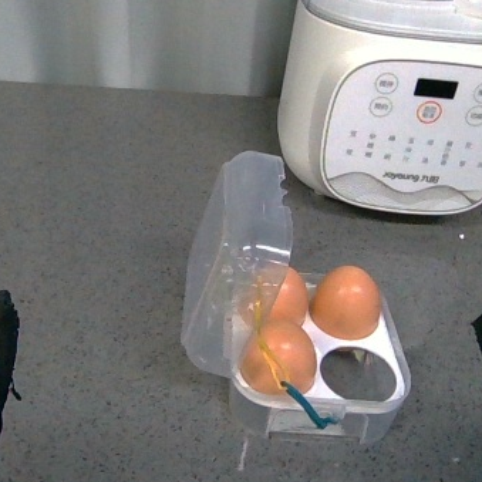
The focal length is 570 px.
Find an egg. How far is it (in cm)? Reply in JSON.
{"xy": [347, 297], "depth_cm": 34.1}
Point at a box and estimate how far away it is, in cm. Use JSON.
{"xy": [243, 241], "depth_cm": 24.0}
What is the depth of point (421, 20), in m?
0.431
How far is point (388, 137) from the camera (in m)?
0.452
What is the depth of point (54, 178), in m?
0.550
